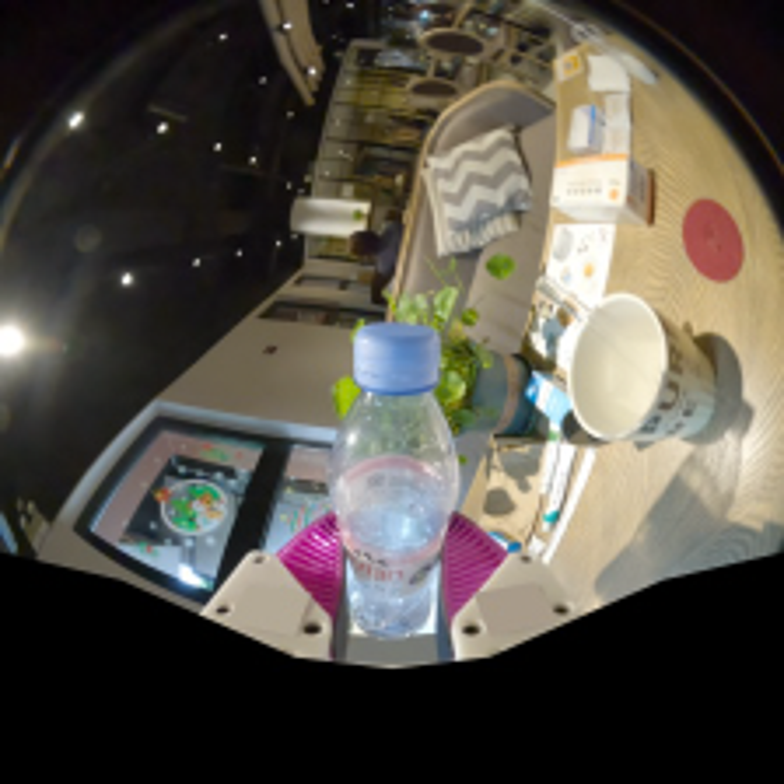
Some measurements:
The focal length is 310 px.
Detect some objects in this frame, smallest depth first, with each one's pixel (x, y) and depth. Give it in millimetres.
1. green potted plant: [477, 386], 389 mm
2. gray chevron pillow: [481, 180], 881 mm
3. gray chevron pillow: [449, 243], 1139 mm
4. framed display screen: [187, 502], 1195 mm
5. framed display screen: [337, 316], 4025 mm
6. white lamp shade: [327, 218], 4355 mm

